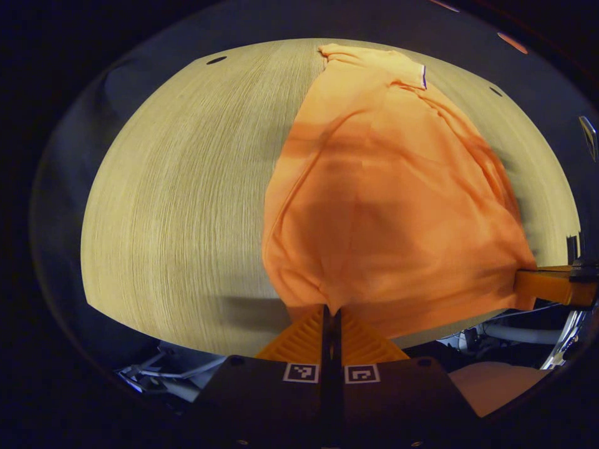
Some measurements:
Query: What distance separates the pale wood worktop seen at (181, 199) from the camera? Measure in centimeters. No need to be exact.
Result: In camera coordinates, the pale wood worktop seen at (181, 199) has a depth of 16 cm.
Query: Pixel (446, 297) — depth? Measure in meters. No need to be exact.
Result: Pixel (446, 297) sits 0.13 m from the camera.
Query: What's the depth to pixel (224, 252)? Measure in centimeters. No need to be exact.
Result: In this image, the depth of pixel (224, 252) is roughly 15 cm.
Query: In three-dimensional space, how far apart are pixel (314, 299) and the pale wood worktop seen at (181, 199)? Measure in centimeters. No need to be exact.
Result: Pixel (314, 299) and the pale wood worktop seen at (181, 199) sit about 15 cm from each other.
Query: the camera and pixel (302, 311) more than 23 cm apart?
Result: Nope
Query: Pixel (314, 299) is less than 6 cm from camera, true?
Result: Nope
